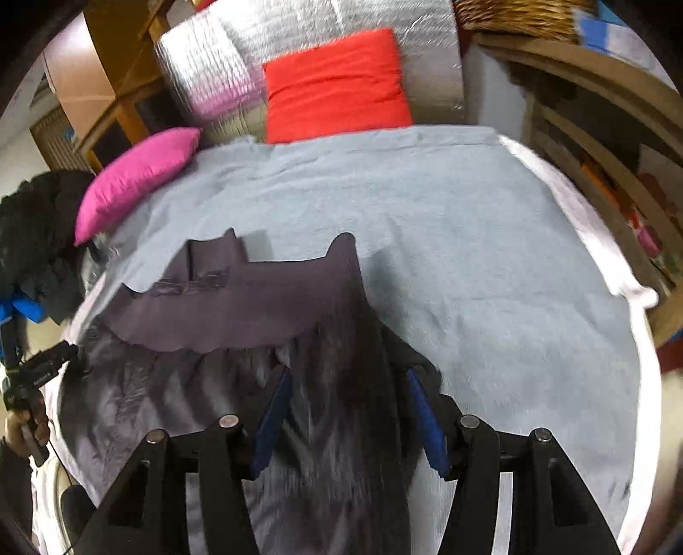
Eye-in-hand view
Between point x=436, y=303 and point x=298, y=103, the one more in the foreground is point x=436, y=303.
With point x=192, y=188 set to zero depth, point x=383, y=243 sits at -18.5 cm.
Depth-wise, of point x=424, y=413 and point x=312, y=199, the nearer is point x=424, y=413.
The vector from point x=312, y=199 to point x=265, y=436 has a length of 40.2 cm.
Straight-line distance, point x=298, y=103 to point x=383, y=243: 57.0 cm.
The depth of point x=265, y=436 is 7.4 cm.
